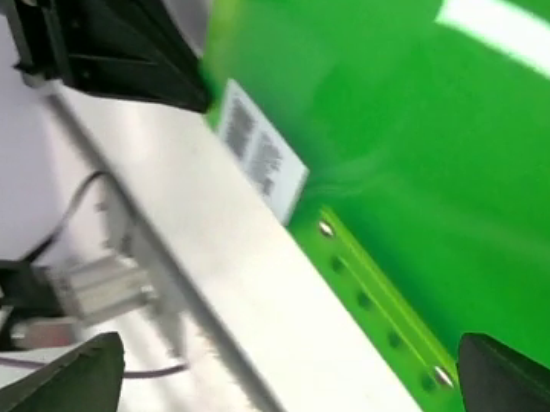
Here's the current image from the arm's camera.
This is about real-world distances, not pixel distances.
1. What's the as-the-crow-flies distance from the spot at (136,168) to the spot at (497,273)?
41.1cm
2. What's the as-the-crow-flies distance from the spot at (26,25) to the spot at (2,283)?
30.3cm
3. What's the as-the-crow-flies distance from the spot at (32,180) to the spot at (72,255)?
14.6cm
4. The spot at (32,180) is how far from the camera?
The depth is 86.6cm.
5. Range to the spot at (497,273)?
About 21.6cm.
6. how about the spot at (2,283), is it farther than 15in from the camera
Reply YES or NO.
YES
